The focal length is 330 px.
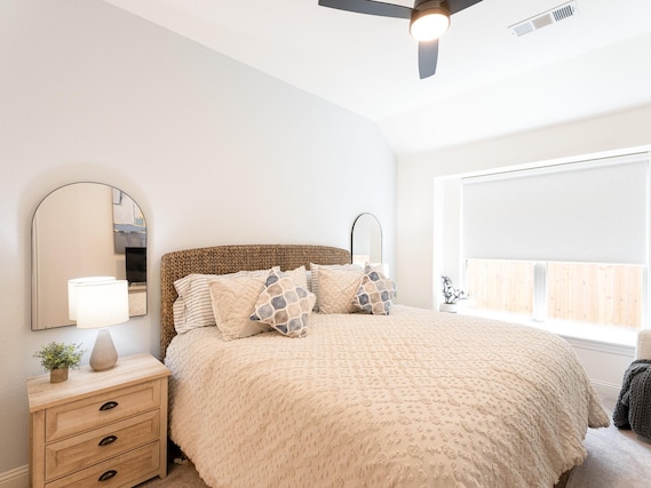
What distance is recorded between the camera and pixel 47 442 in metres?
1.50

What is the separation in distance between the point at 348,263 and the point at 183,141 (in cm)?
203

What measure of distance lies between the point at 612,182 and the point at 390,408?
346 centimetres

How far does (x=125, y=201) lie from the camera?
83.7 inches

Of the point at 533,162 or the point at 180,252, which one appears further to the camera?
the point at 533,162

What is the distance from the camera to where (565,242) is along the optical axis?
3.45 meters

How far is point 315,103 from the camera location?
3361 millimetres

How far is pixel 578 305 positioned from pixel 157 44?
4509 mm

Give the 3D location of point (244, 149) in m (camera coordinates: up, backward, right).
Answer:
(0.81, -2.81, -0.69)

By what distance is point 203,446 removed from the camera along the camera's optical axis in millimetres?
1673

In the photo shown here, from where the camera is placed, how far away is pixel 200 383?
178 centimetres

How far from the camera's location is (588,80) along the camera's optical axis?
2.76 m

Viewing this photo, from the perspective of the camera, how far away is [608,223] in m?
3.21

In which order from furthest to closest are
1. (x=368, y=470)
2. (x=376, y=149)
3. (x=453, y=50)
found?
(x=376, y=149) > (x=453, y=50) > (x=368, y=470)

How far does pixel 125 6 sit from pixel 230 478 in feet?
9.21

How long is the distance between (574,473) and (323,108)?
3506 millimetres

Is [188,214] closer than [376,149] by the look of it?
Yes

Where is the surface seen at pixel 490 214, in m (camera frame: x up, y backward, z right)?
(0.36, -4.00, 1.99)

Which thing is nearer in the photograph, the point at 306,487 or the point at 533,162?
the point at 306,487

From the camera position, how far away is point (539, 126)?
131 inches

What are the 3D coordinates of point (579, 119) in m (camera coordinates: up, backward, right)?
(1.17, -3.10, 2.39)

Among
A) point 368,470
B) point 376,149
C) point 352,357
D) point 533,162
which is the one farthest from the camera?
point 376,149

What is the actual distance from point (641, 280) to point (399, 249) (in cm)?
241
